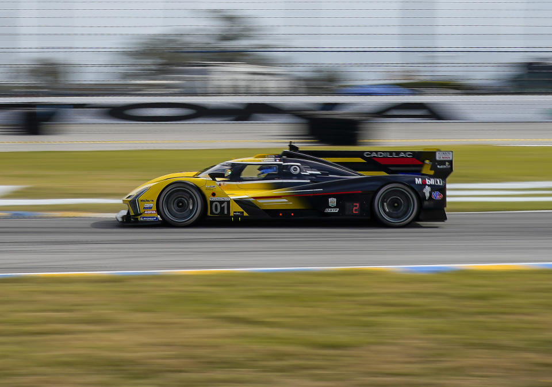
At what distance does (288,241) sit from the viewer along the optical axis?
48.8 ft

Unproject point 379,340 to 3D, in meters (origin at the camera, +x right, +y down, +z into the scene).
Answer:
(0.62, 0.88, 7.93)

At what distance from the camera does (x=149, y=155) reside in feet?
107

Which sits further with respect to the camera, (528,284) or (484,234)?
(484,234)

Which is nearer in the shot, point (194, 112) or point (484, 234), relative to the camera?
point (484, 234)

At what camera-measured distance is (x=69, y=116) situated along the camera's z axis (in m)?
38.0

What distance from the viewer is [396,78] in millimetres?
41562

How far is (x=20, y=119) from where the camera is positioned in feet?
124

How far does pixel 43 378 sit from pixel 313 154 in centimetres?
1099

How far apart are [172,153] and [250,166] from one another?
16.9 metres

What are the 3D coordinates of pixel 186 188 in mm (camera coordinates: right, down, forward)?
(-1108, -60, 16266)

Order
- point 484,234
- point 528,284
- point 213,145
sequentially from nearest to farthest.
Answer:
point 528,284, point 484,234, point 213,145

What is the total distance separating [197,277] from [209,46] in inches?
1224

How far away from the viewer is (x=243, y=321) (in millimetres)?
8719

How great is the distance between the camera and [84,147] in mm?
35625

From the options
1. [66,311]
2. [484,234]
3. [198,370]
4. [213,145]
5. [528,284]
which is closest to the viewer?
[198,370]

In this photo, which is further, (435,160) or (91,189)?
(91,189)

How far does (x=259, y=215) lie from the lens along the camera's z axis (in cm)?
1628

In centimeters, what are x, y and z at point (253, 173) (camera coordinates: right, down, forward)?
(-28, -25, 1653)

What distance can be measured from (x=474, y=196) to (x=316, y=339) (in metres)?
15.7

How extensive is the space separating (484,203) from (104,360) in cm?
1513

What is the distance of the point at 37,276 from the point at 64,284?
0.70 meters

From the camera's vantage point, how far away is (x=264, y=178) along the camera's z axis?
16359 mm
